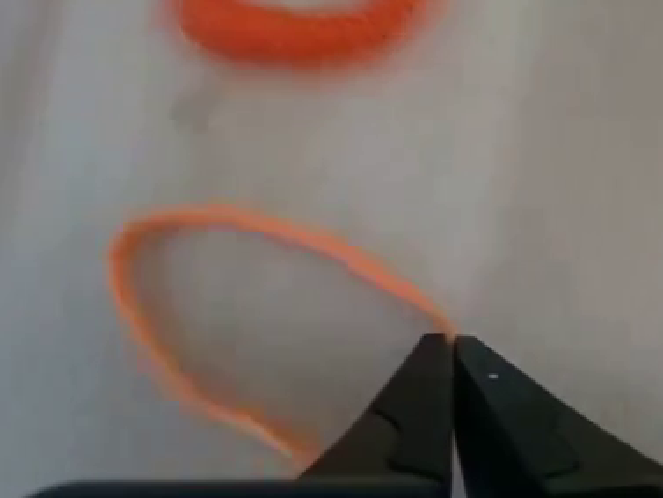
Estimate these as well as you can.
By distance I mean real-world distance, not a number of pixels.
Distance (pixel [632, 101], pixel [586, 236]) - 3.2 cm
true distance pixel [370, 67] to pixel [347, 138] - 1.6 cm
pixel [370, 67] distance from lens - 12.0 cm
pixel [632, 101] range from camera - 11.8 cm
measured depth of pixel [113, 238] - 11.6 cm
pixel [454, 336] z distance from camera - 11.1 cm
pixel [347, 138] depth from viewpoint - 11.8 cm
